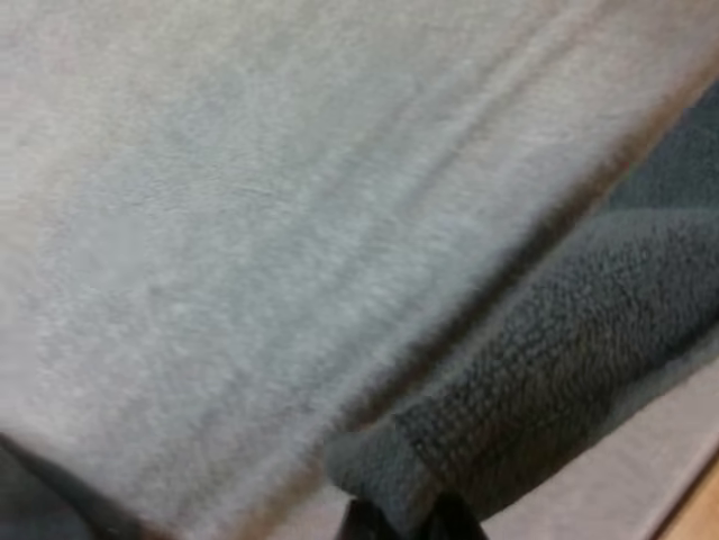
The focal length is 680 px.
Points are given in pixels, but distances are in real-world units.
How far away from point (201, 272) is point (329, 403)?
101 mm

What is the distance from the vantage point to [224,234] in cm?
38.4

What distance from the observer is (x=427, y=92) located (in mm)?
405

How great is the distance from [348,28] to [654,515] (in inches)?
12.73

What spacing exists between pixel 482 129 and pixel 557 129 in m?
0.045

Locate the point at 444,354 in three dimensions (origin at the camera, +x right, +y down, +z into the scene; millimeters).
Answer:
(39, 40, 378)

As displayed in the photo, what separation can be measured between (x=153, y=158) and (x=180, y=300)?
0.276ft

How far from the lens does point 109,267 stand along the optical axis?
1.237 feet

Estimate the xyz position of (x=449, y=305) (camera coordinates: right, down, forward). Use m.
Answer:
(0.042, 0.013, 0.383)

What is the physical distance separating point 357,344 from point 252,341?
5.8 centimetres

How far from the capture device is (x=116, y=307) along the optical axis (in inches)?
14.69

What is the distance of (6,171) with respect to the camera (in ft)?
1.261

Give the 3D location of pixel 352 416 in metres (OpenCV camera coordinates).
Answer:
(-0.012, 0.072, 0.369)

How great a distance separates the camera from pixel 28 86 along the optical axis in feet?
1.293

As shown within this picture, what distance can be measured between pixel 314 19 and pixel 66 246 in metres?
0.193

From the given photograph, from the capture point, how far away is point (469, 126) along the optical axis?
0.403 meters

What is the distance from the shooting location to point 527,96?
16.10 inches

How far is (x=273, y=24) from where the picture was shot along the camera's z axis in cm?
40.8
